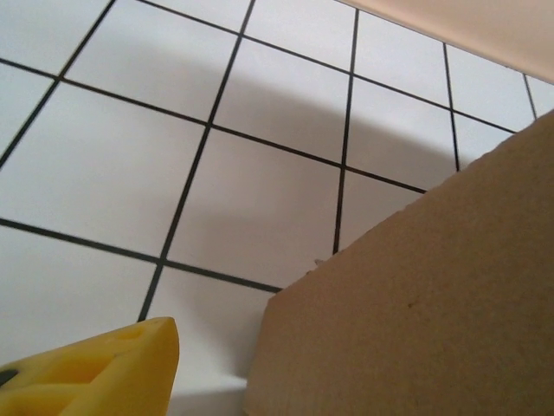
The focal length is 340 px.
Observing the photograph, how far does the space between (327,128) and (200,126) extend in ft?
0.313

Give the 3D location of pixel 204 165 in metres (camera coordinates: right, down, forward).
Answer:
(-0.045, -0.028, 0.219)

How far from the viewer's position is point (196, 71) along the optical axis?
252mm

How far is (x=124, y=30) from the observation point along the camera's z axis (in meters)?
0.252

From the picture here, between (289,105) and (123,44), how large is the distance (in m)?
0.128

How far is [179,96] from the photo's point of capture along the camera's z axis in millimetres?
238

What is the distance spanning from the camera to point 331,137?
258mm

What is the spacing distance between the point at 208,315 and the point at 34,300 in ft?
0.274

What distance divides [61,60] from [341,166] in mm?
204

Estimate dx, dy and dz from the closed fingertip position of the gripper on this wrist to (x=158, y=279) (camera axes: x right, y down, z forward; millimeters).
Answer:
(-64, 3, 89)

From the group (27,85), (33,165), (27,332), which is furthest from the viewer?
(27,85)

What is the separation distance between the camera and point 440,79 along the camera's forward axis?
32.7 centimetres

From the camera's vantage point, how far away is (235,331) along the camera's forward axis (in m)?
0.181

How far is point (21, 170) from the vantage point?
0.618 ft

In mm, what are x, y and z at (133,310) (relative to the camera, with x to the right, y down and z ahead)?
(-72, 51, 173)

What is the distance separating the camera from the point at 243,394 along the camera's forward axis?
16.9 cm

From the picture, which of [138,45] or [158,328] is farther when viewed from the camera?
[138,45]

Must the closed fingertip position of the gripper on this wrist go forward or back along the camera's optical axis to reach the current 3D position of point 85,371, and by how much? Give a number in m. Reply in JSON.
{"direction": "back", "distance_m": 0.021}

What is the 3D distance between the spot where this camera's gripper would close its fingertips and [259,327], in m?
0.097

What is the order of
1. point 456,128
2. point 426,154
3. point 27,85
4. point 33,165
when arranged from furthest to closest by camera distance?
1. point 456,128
2. point 426,154
3. point 27,85
4. point 33,165

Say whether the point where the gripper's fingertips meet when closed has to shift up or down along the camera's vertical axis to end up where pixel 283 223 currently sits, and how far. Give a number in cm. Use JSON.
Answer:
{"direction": "up", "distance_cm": 2.6}

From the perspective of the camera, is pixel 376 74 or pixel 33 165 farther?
pixel 376 74

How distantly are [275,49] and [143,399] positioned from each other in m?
0.276

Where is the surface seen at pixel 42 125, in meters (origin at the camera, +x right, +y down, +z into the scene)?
(-0.139, -0.051, 0.203)

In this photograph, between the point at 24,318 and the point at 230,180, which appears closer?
the point at 24,318

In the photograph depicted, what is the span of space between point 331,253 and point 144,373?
156 millimetres

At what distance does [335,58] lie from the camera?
11.81 inches
